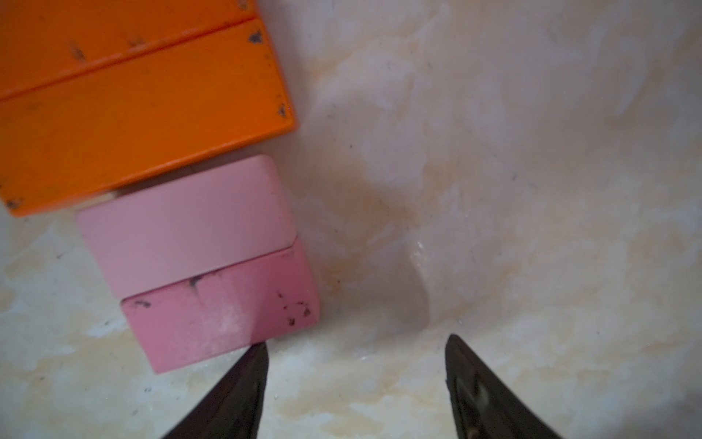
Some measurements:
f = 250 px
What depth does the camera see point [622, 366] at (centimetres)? Depth: 12.9 centimetres.
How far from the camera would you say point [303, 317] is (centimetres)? It's 9.0 centimetres away.
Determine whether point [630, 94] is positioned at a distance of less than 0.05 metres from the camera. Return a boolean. False
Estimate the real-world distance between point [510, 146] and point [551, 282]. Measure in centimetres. Around 6.4 centimetres, point to point.
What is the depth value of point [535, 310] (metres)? It's about 0.117 metres away.
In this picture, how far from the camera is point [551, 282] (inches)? It's roughly 4.5 inches from the lens.
